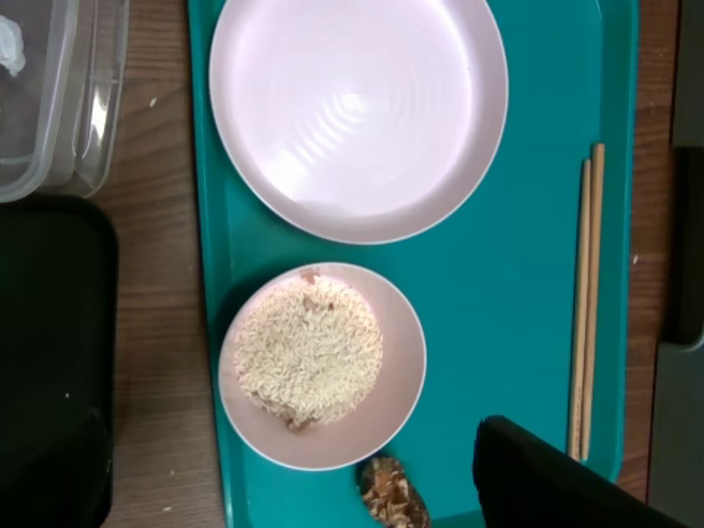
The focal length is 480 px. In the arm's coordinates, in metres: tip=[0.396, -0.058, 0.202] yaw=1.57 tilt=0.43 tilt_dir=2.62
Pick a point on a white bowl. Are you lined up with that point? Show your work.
White bowl: pixel (332, 446)
Where the gripper would land: (216, 292)
Error right in the picture ≈ 0.068 m
Error up in the picture ≈ -0.091 m
Picture right, in the arm's axes = (cos(yaw), sin(yaw)) = (cos(1.57), sin(1.57)) = (0.001, 1.000)
Picture up, in the arm's axes = (-sin(yaw), cos(yaw)) = (-1.000, 0.001)
Move = error right × picture right + error up × picture up = 0.068 × (0.001, 1.000) + (-0.091) × (-1.000, 0.001) = (0.091, 0.068) m
Target = tip + move = (0.396, -0.058) + (0.091, 0.068) = (0.487, 0.010) m
Length of the move = √(0.091² + 0.068²) = 0.114 m
Lined up (within 0.02 m)? 0.114 ≥ 0.02, so no
